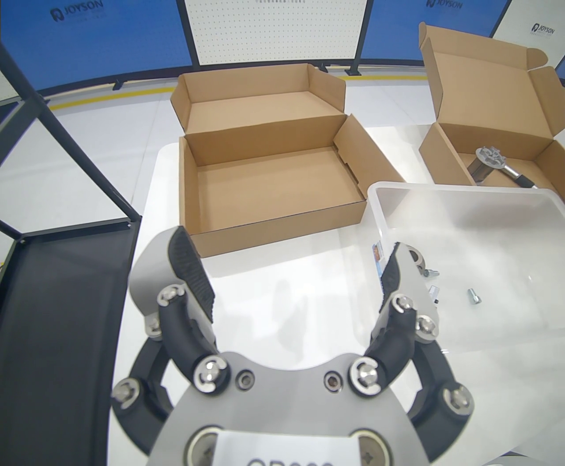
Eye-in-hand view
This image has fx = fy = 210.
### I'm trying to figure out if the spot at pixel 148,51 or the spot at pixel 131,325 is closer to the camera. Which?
The spot at pixel 131,325.

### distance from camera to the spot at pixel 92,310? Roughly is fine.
358 mm.

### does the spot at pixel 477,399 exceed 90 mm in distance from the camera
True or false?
True.

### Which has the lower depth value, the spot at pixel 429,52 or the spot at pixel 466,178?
The spot at pixel 466,178.

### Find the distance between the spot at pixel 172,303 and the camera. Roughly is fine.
80 mm.

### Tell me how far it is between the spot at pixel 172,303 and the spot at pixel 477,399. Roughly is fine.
359 mm.

